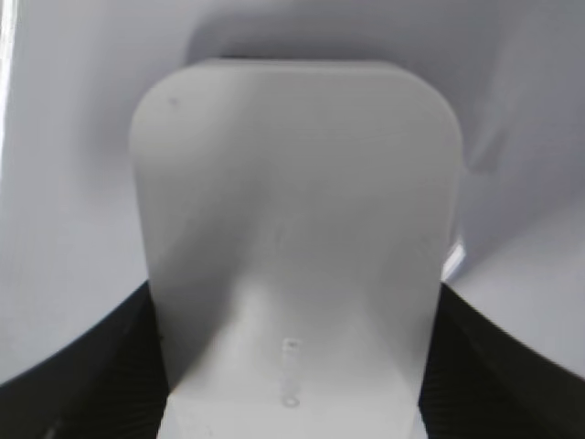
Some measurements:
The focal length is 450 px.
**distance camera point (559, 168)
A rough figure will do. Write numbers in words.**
twelve centimetres

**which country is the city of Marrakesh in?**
Morocco

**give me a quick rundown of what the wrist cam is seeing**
A smooth grey object with rounded corners fills the middle of the frame, very close to the camera. Dark gripper fingers show at both bottom corners. The background is a blurry, pale grey-purple surface with some shadows and a bright patch on the right.

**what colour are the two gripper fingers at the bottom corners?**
Black

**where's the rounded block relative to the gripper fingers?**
It's between the two fingers, extending up beyond their tips.

